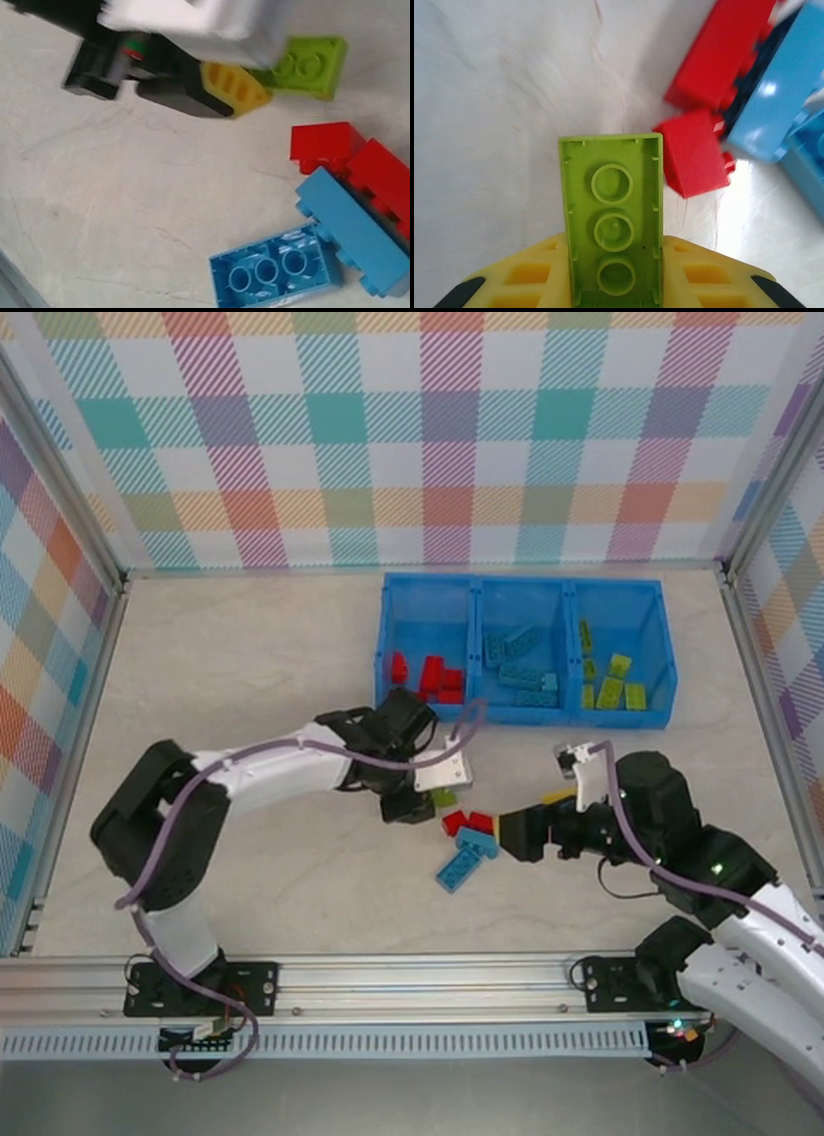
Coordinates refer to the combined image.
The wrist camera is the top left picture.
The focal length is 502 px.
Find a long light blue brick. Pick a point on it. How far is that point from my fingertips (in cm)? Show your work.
Where the fingertips would meet: pixel (204, 296), depth: about 9.3 cm
Long light blue brick: pixel (356, 239), depth: about 22.8 cm
Ahead = object depth - fingertip depth = 22.8 - 9.3 = 13.5 cm
Right of the fingertips: about 7.1 cm
Down from the fingertips: about 2.5 cm
Total distance = sqrt(ahead^2 + right^2 + down^2) = sqrt(13.5^2 + 7.1^2 + 2.5^2) = 15.5 cm
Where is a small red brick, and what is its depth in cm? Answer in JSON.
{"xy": [327, 142], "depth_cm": 25.4}
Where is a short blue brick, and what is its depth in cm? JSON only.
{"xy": [277, 271], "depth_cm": 25.1}
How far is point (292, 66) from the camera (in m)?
0.264
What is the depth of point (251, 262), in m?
0.271
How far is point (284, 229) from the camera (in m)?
0.282
